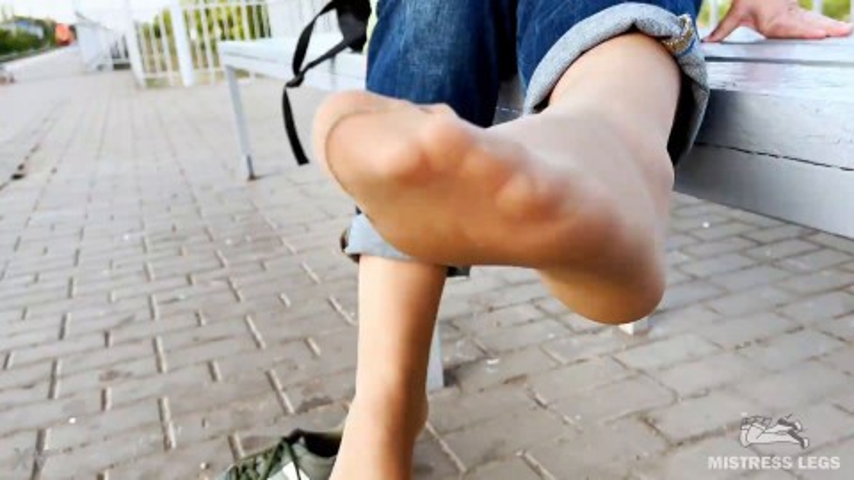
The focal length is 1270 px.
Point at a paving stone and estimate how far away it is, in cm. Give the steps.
Pixel: (614, 402)
Endpoints: (559, 411), (669, 392)
Size in the image = sqrt((669 - 559)^2 + (411 - 392)^2) = 112 px
True size ≈ 16.0 cm
Distance = focal length * true size / size in the image = 1270 * 16.0 / 112 = 181.4 cm
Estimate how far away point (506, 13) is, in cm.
130.4
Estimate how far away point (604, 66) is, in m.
1.139
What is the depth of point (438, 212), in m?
0.962
